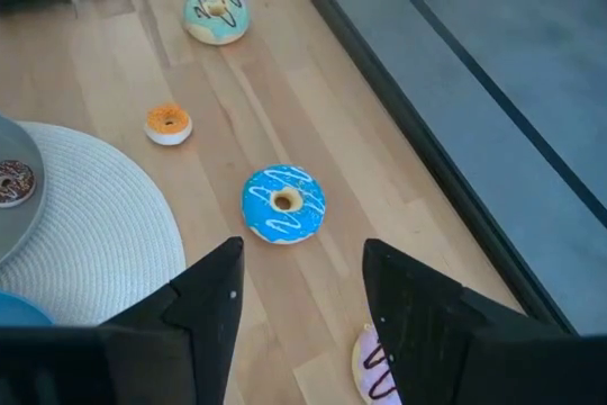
**If the camera were pointing due south, would the blue donut near x=282, y=205 be west or east of the pink-iced donut near x=374, y=366?**
east

**Sweeping your gaze up the frame from its lower edge, which would you notice first, the blue donut near x=282, y=205 or the pink-iced donut near x=374, y=366?**
the pink-iced donut

**Which of the pink-iced donut near x=374, y=366 or the blue donut near x=282, y=205 would a right-to-left scan of the image pass over first?**
the pink-iced donut

